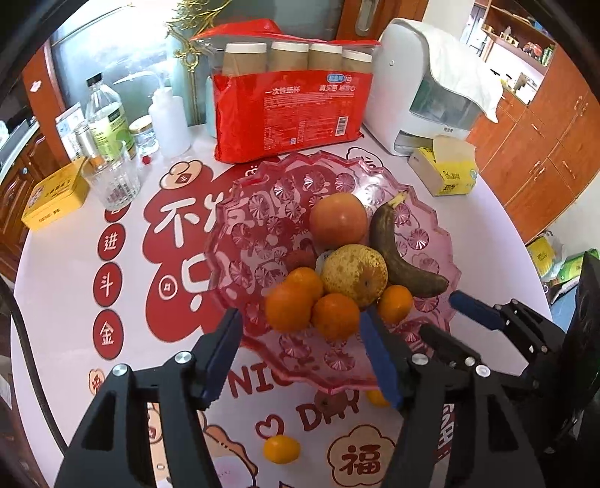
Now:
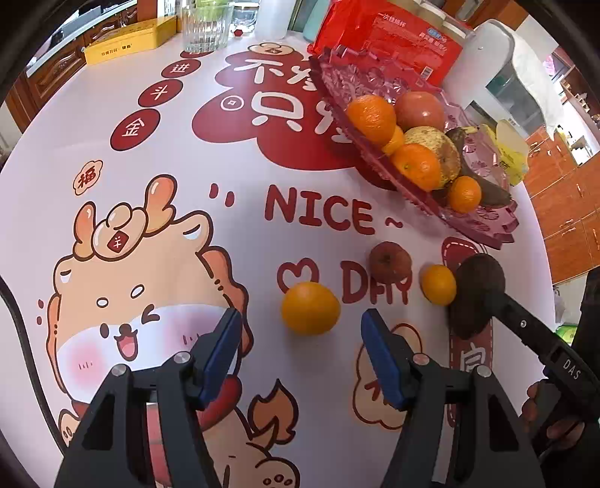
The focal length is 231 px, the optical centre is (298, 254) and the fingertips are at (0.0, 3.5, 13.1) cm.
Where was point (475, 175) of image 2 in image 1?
[406, 271]
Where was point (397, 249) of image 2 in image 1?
[331, 394]
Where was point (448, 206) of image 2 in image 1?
[382, 319]
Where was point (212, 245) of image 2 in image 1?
[209, 424]
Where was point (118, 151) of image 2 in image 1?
[107, 360]
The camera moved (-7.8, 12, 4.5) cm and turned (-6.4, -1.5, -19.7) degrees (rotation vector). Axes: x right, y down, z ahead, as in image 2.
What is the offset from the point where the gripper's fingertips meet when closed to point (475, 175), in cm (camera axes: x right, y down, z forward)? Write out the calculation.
In image 1: (406, 271)
Lens distortion: too large to triangulate
Depth ≈ 18.8 cm
Right of the camera ≈ 19.5 cm
Down from the camera ≈ -8.7 cm
From the fingertips = (right, down, depth) − fingertips = (19.5, -8.7, 18.8) − (0.0, 3.5, 13.1) = (19.5, -12.2, 5.7) cm
Between the fingers? no
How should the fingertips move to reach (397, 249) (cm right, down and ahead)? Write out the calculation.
In image 1: (331, 394)
Lens distortion: too large to triangulate
Depth ≈ 15.8 cm
Right of the camera ≈ 7.2 cm
Down from the camera ≈ -0.4 cm
From the fingertips = (right, down, depth) − fingertips = (7.2, -0.4, 15.8) − (0.0, 3.5, 13.1) = (7.2, -3.9, 2.7) cm
Between the fingers? no
